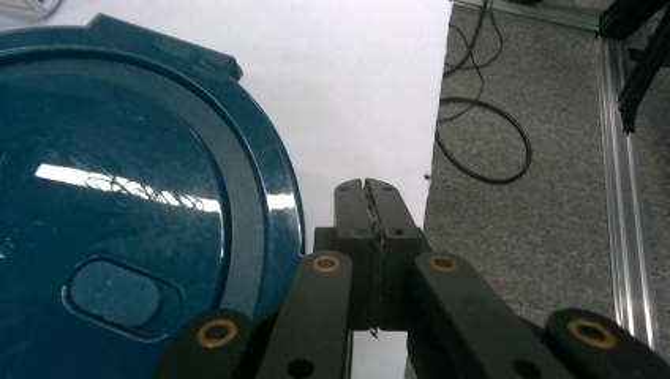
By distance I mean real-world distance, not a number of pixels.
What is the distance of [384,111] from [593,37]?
1428mm

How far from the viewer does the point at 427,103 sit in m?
0.200

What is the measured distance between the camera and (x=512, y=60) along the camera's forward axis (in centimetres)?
113.3

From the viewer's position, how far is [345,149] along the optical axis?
0.611 feet

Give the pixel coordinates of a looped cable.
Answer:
(482, 149)

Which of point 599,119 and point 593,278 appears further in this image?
point 599,119

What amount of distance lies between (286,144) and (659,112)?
1.437m

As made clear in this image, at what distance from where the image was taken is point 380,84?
20.2 cm

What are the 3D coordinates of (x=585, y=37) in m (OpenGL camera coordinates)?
(0.883, 0.536, -1.199)

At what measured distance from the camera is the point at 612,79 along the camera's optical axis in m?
1.142

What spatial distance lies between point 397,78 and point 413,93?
14 mm

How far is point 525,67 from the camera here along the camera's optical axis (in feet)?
3.708

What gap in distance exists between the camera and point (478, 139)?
1.018m

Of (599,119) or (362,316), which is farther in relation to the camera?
(599,119)

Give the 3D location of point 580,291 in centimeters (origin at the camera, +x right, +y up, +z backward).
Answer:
(64.5, -26.8, -89.2)

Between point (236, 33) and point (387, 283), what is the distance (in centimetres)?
18.5

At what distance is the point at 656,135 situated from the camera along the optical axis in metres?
1.077

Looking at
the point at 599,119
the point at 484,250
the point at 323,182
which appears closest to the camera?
the point at 323,182
